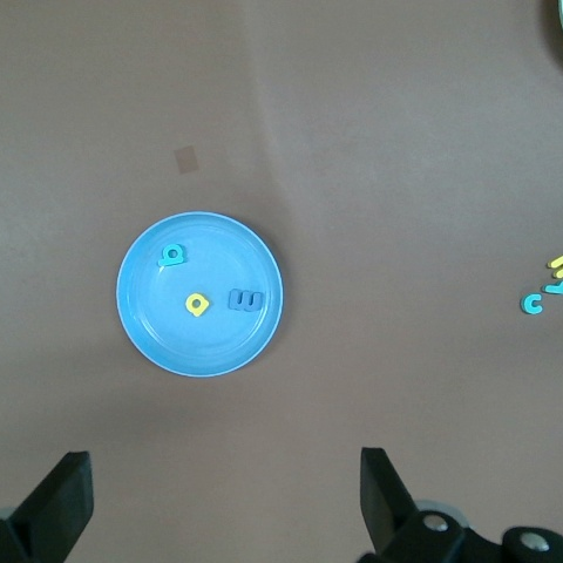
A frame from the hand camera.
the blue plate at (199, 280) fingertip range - 0.40 meters
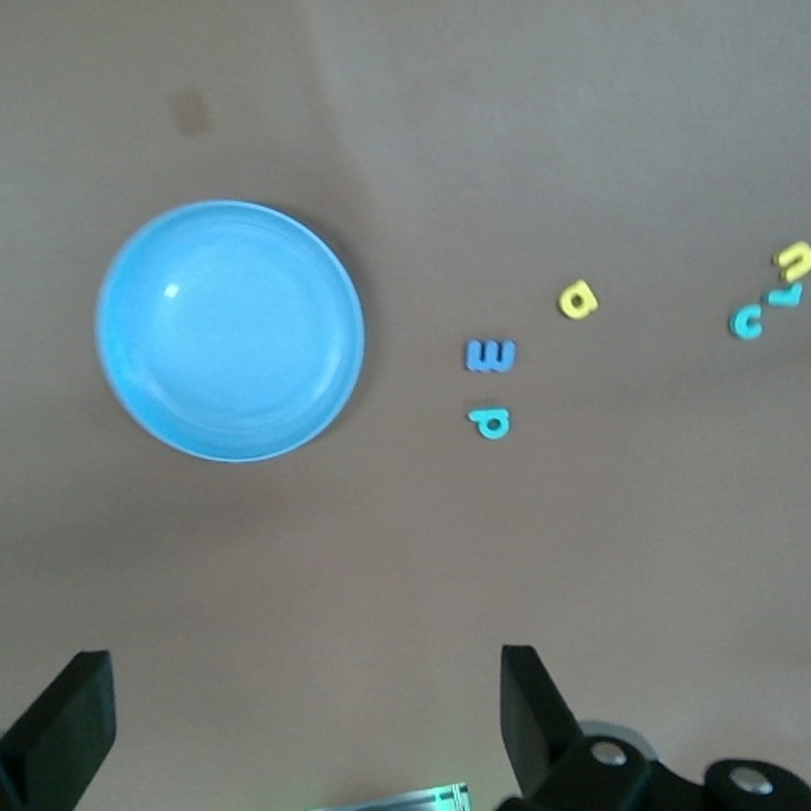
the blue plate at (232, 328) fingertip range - 0.38 meters
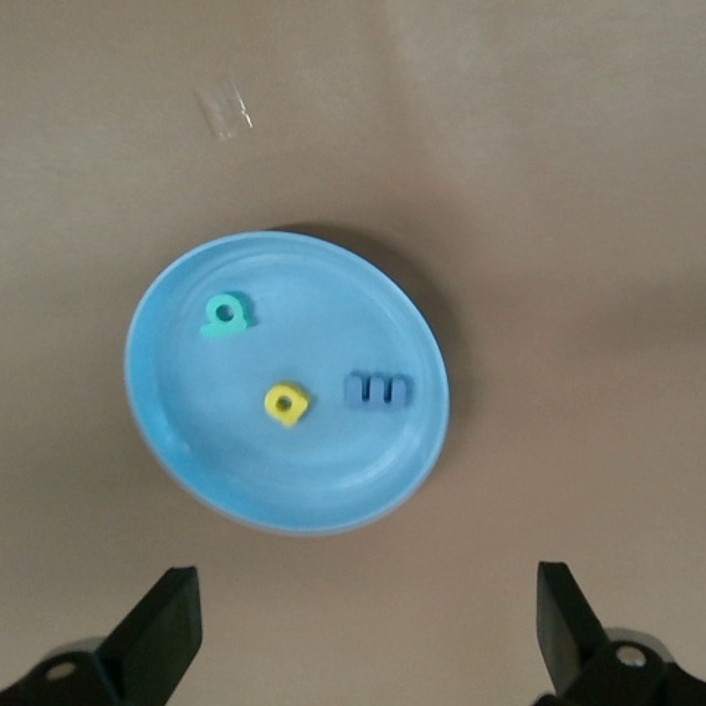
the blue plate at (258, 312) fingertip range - 0.22 meters
